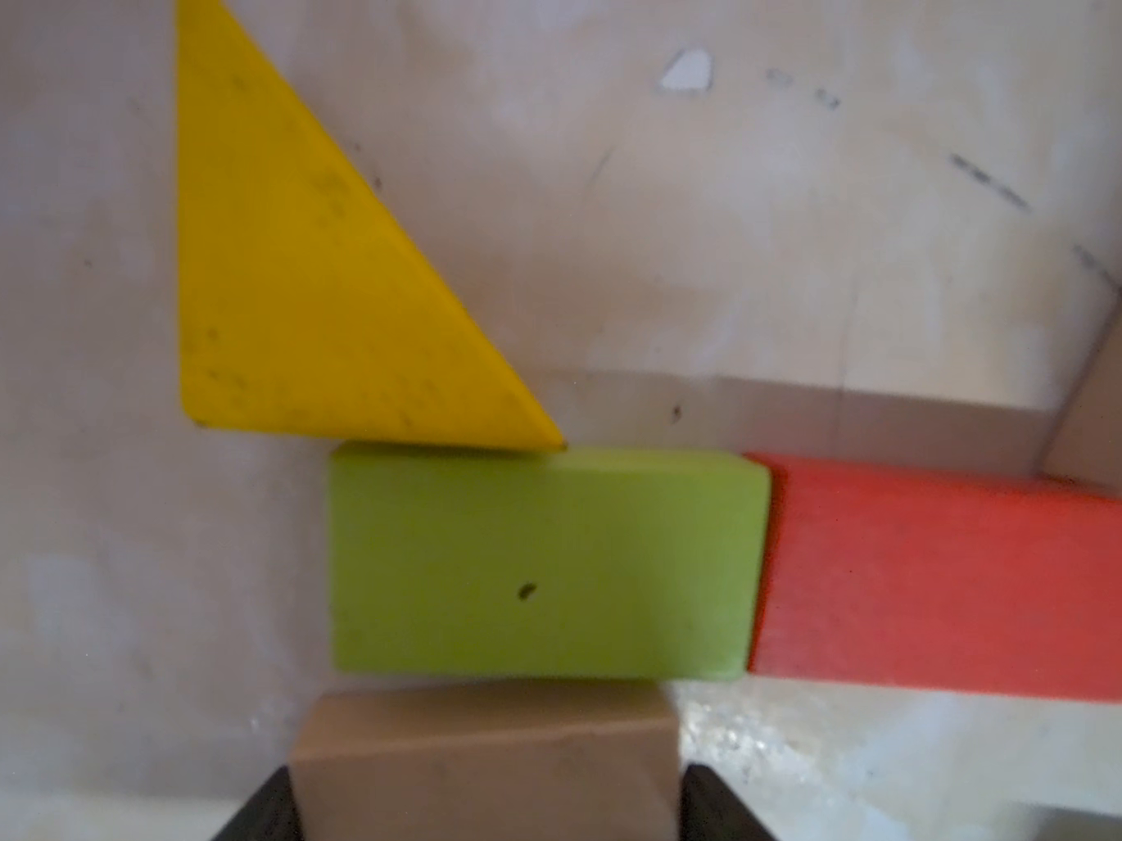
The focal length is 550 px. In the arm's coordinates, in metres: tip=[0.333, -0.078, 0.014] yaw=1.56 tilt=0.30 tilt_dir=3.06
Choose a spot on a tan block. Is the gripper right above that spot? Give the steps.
Tan block: at (489, 818)
Going straight down, the gripper lands at: (489, 798)
Error right in the picture ≈ 0.000 m
Error up in the picture ≈ 0.007 m, ignoring height (the point only appears below the landing spot because of the viewpoint)
Picture right, in the arm's axes = (cos(yaw), sin(yaw)) = (cos(1.56), sin(1.56)) = (0.011, 1.000)
Picture up, in the arm's axes = (-sin(yaw), cos(yaw)) = (-1.000, 0.011)
Move = error right × picture right + error up × picture up = 0.000 × (0.011, 1.000) + 0.007 × (-1.000, 0.011) = (-0.007, 0.000) m
New position = tip + move = (0.333, -0.078) + (-0.007, 0.000) = (0.326, -0.078) m
Distance to move = √((-0.007)² + 0.000²) = 0.007 m
Lined up (within 0.02 m)? 0.007 < 0.02, so yes
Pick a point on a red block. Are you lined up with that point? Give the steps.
Red block: at (962, 587)
Going straight down, the gripper lands at: (489, 798)
Error right in the picture ≈ 0.067 m
Error up in the picture ≈ 0.039 m
Picture right, in the arm's axes = (cos(yaw), sin(yaw)) = (cos(1.56), sin(1.56)) = (0.011, 1.000)
Picture up, in the arm's axes = (-sin(yaw), cos(yaw)) = (-1.000, 0.011)
Move = error right × picture right + error up × picture up = 0.067 × (0.011, 1.000) + 0.039 × (-1.000, 0.011) = (-0.038, 0.067) m
New position = tip + move = (0.333, -0.078) + (-0.038, 0.067) = (0.295, -0.011) m
Distance to move = √((-0.038)² + 0.067²) = 0.077 m
Lined up (within 0.02 m)? 0.077 ≥ 0.02, so no
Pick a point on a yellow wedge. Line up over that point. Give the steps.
Yellow wedge: at (323, 282)
Going straight down, the gripper lands at: (489, 798)
Error right in the picture ≈ -0.017 m
Error up in the picture ≈ 0.075 m
Picture right, in the arm's axes = (cos(yaw), sin(yaw)) = (cos(1.56), sin(1.56)) = (0.011, 1.000)
Picture up, in the arm's axes = (-sin(yaw), cos(yaw)) = (-1.000, 0.011)
Move = error right × picture right + error up × picture up = -0.017 × (0.011, 1.000) + 0.075 × (-1.000, 0.011) = (-0.075, -0.016) m
New position = tip + move = (0.333, -0.078) + (-0.075, -0.016) = (0.258, -0.094) m
Distance to move = √((-0.075)² + (-0.016)²) = 0.077 m
Already lined up (within 0.02 m)? 0.077 ≥ 0.02, so no
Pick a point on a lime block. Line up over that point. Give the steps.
Lime block: at (544, 561)
Going straight down, the gripper lands at: (489, 798)
Error right in the picture ≈ 0.008 m
Error up in the picture ≈ 0.043 m
Picture right, in the arm's axes = (cos(yaw), sin(yaw)) = (cos(1.56), sin(1.56)) = (0.011, 1.000)
Picture up, in the arm's axes = (-sin(yaw), cos(yaw)) = (-1.000, 0.011)
Move = error right × picture right + error up × picture up = 0.008 × (0.011, 1.000) + 0.043 × (-1.000, 0.011) = (-0.043, 0.008) m
New position = tip + move = (0.333, -0.078) + (-0.043, 0.008) = (0.290, -0.070) m
Distance to move = √((-0.043)² + 0.008²) = 0.044 m
Already lined up (within 0.02 m)? 0.044 ≥ 0.02, so no
